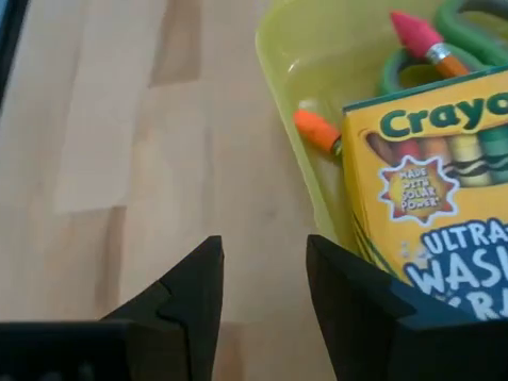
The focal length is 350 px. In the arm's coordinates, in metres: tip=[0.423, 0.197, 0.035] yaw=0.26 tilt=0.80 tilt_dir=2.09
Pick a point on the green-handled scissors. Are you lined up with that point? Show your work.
Green-handled scissors: at (455, 31)
Spot straight below the gripper: (287, 270)
Offset right in the image ≈ 0.079 m
Offset up in the image ≈ 0.094 m
Image right, in the arm's axes = (cos(yaw), sin(yaw)) = (cos(0.26), sin(0.26)) = (0.966, 0.257)
Image up, in the arm's axes = (-sin(yaw), cos(yaw)) = (-0.257, 0.966)
Move = offset right * image right + offset up * image up = 0.079 * (0.966, 0.257) + 0.094 * (-0.257, 0.966) = (0.052, 0.111) m
Goal = tip + move = (0.423, 0.197) + (0.052, 0.111) = (0.475, 0.308) m
Length of the move = sqrt(0.052^2 + 0.111^2) = 0.123 m
Lined up (within 0.02 m)? 0.123 >= 0.02, so no
